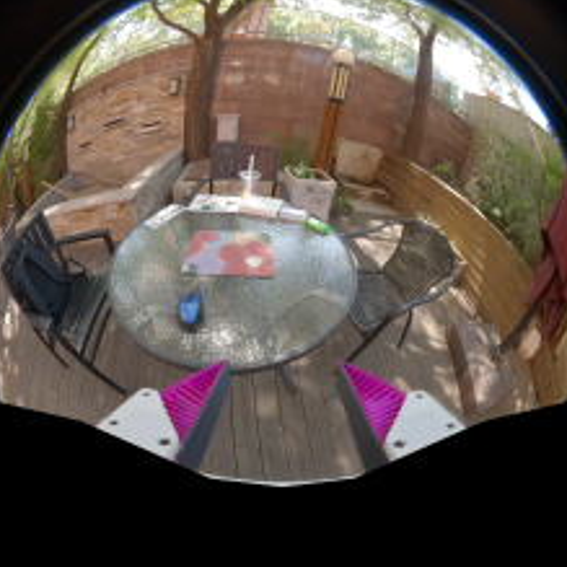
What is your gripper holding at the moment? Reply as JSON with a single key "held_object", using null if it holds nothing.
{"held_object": null}

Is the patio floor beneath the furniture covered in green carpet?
No, it's wooden decking.

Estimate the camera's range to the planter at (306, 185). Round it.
6 ft

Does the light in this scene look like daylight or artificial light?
Daylight, with dappled shade.

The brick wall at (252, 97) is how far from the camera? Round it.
8 ft

